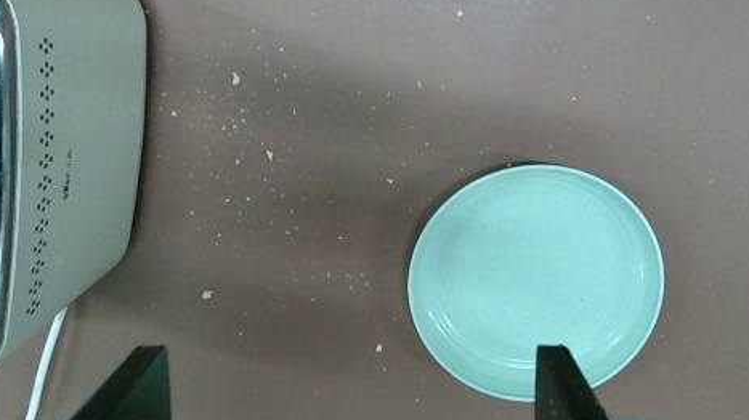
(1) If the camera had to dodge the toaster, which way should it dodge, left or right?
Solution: right
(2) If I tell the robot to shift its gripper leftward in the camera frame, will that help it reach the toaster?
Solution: yes
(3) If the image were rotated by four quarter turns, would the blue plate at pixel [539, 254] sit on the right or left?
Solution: right
